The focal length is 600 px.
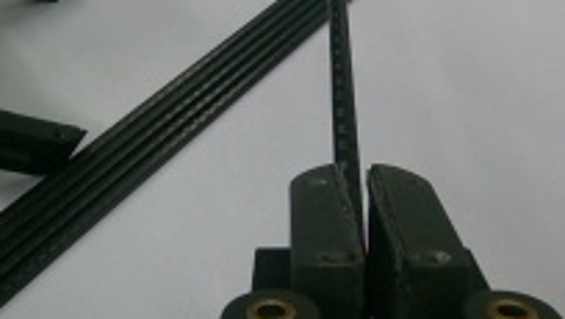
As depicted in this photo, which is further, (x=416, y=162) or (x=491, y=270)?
(x=416, y=162)

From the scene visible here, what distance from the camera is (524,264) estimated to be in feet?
0.622

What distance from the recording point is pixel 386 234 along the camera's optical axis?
0.277 ft

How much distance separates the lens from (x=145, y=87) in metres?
0.249

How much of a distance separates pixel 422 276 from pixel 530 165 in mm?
151

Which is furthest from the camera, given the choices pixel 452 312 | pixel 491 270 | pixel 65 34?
pixel 65 34

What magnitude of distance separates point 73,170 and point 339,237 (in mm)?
170

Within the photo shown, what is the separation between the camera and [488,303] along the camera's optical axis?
71 mm

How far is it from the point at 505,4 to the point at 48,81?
0.193 meters

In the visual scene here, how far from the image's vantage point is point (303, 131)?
0.227m

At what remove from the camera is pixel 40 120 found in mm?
214

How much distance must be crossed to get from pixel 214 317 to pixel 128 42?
0.424 feet

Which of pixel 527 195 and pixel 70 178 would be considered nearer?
pixel 527 195

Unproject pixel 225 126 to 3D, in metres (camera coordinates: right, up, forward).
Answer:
(-0.022, 0.013, 0.234)

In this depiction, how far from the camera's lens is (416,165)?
0.213 m

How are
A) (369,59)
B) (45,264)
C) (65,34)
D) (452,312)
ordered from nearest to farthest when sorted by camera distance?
(452,312)
(45,264)
(369,59)
(65,34)

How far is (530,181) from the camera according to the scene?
0.669 ft

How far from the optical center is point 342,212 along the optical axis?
0.293 ft

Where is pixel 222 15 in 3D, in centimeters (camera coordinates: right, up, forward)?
(-2.5, 6.2, 26.4)

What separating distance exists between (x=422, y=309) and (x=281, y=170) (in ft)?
0.486

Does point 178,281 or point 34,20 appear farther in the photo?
point 34,20

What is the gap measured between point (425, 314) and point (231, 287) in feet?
0.435

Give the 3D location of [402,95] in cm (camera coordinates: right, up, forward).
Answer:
(4.6, 2.4, 22.9)
